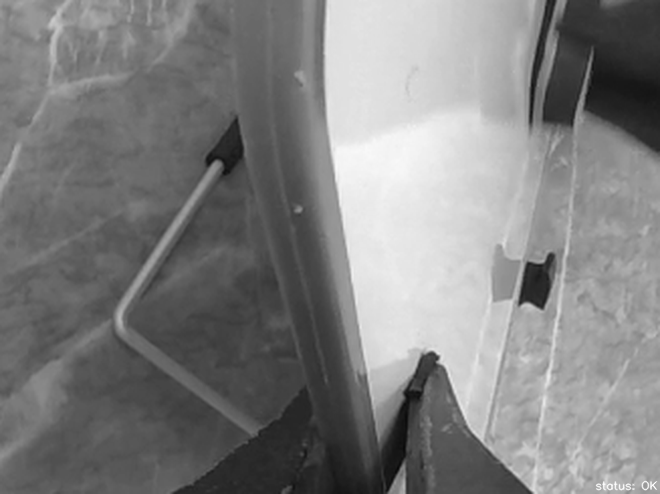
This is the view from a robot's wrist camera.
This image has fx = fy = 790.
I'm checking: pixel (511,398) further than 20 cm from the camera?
yes
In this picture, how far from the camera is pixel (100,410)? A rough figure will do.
Pixel (100,410) sits 25 cm from the camera.
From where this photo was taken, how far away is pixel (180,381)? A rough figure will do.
The depth of pixel (180,381) is 27 cm.
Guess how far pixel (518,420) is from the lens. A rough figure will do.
Along the camera's viewing axis, pixel (518,420) is 40 cm out.
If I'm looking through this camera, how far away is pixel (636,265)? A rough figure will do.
The z-distance from the camera to pixel (636,265) is 52 cm.
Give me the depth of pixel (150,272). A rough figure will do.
Pixel (150,272) has a depth from the camera of 27 cm.
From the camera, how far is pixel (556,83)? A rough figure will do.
Pixel (556,83) has a depth from the camera of 28 cm.
